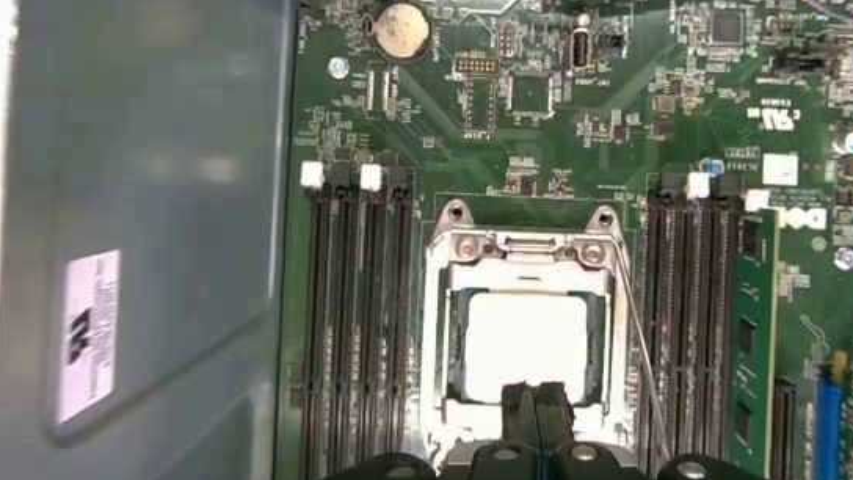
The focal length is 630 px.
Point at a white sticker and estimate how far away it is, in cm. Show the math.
Position in the image: (91, 338)
Opposite edges: (84, 410), (95, 257)
Apparent size = sqrt((95 - 84)^2 + (410 - 257)^2) = 153 px
Real size ≈ 3.0 cm
Distance from the camera = focal length * real size / apparent size = 630 * 3.0 / 153 = 12.4 cm
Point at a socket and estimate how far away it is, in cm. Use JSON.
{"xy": [453, 243], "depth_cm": 22.6}
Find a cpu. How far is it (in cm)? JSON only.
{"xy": [529, 341], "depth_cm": 22.3}
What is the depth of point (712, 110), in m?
0.235
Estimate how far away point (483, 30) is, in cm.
23.5
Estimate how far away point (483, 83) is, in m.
0.234
